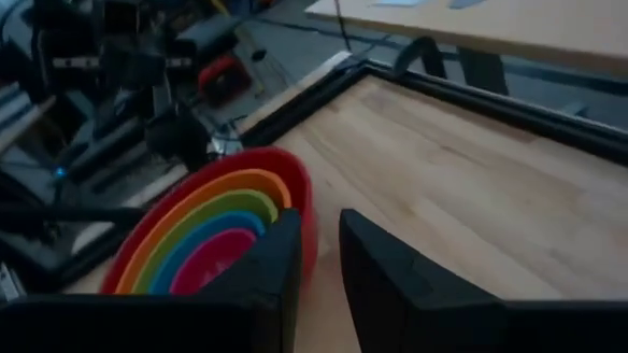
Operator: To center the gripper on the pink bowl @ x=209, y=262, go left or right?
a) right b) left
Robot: b
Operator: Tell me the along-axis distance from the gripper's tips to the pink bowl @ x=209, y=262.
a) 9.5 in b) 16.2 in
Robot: a
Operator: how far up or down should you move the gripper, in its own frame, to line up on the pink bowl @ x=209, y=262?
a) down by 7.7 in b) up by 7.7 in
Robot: a
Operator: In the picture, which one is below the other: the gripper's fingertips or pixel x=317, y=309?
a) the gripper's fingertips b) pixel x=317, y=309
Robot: b
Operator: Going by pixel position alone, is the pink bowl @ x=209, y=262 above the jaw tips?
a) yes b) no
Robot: b
